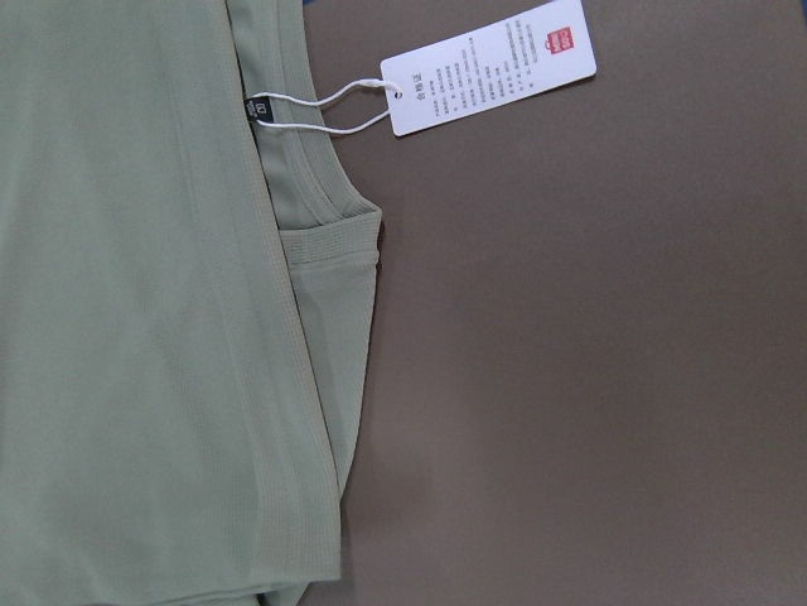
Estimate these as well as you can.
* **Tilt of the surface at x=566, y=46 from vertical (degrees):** 88
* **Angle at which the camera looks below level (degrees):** 74
